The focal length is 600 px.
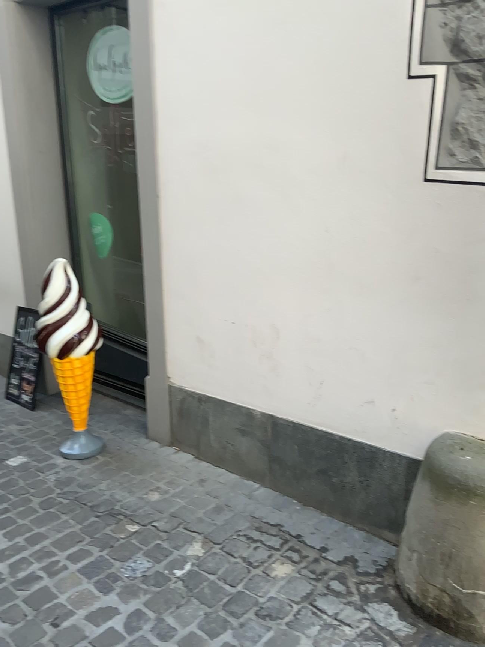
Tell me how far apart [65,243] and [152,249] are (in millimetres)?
1261

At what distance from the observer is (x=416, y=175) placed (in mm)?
1740

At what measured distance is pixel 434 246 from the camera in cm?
175

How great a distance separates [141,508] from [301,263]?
3.85ft

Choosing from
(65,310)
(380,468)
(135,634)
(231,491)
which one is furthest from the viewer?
(65,310)

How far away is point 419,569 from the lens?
170cm

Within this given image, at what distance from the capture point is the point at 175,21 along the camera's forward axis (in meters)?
2.32

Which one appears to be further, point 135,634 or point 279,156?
point 279,156

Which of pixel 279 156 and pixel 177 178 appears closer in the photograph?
pixel 279 156

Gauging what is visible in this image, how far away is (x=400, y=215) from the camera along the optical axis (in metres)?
1.81

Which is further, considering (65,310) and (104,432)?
(104,432)

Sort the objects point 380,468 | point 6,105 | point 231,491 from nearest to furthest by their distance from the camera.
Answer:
point 380,468 < point 231,491 < point 6,105

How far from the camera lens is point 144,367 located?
3432 mm

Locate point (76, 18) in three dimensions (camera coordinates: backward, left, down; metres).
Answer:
(-3.39, 0.92, -1.70)

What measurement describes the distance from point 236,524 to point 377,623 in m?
0.68

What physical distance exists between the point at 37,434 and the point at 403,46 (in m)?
2.58

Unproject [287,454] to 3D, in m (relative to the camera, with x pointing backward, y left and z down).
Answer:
(-2.35, -0.18, 0.52)

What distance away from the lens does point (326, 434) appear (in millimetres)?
2181

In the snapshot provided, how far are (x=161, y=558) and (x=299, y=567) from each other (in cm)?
48

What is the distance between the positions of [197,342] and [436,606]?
1.41 metres

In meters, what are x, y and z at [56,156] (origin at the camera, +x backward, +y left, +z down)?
(-3.56, 1.09, -0.98)

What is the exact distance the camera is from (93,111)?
11.5 feet

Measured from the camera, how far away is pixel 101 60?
319cm
